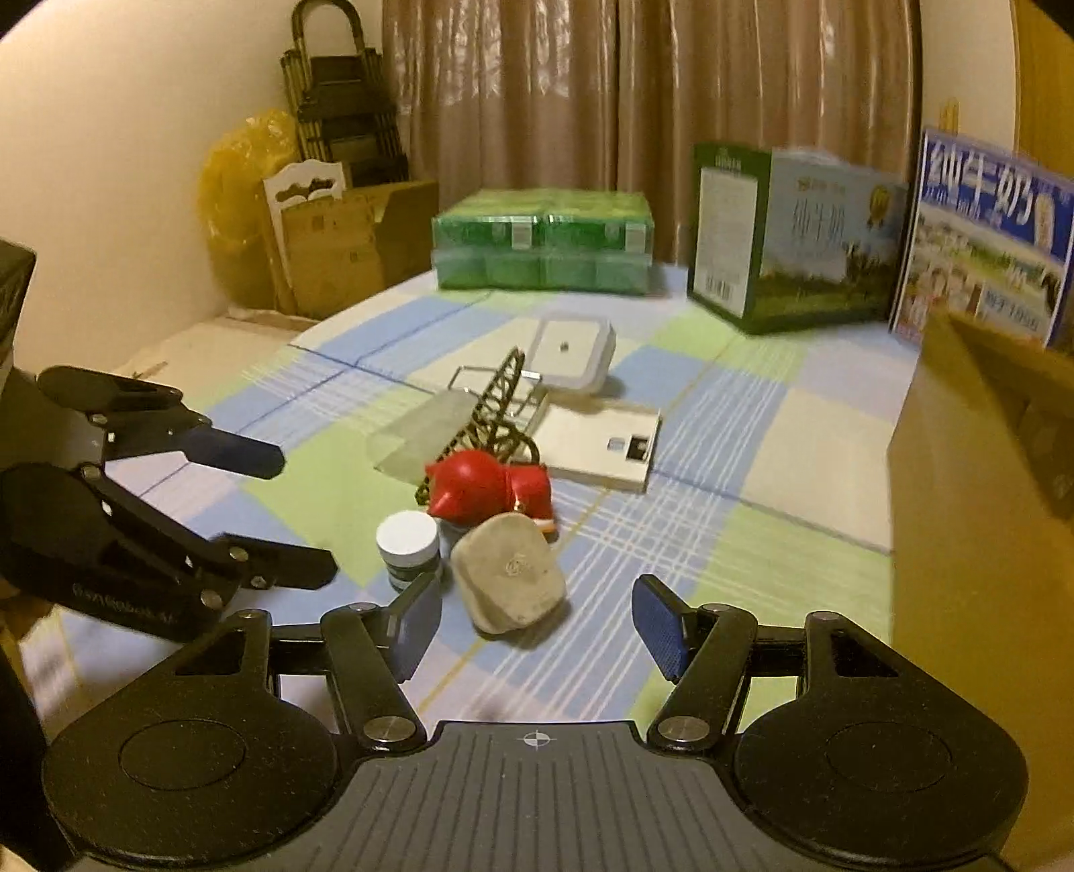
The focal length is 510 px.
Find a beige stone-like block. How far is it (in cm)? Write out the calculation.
Position in the image: (509, 574)
Endpoints: (485, 521), (530, 627)
Apparent span = √((530 - 485)² + (627 - 521)²) = 115 px
Real span ≈ 5.1 cm
Distance from the camera = focal length × real span / apparent span = 510 × 5.1 / 115 = 22.6 cm
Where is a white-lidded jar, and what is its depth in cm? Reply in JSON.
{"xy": [408, 545], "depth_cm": 23.1}
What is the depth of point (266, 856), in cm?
3.2
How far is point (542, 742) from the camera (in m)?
0.054
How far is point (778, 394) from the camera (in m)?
0.394
